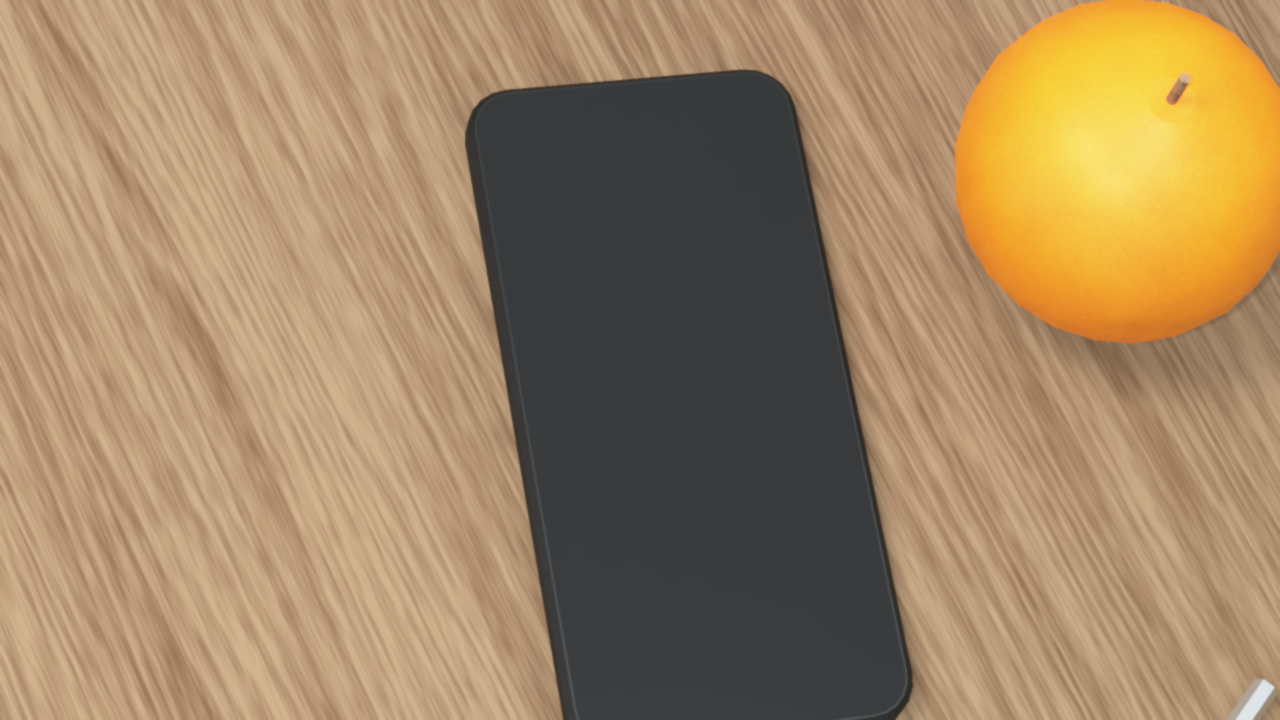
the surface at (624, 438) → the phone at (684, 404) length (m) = 0.016
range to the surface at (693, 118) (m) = 0.845
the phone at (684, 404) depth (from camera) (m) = 0.817
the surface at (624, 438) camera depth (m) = 0.812
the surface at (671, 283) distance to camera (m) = 0.828
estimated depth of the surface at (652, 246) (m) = 0.831
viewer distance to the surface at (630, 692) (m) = 0.790
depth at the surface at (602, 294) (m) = 0.825
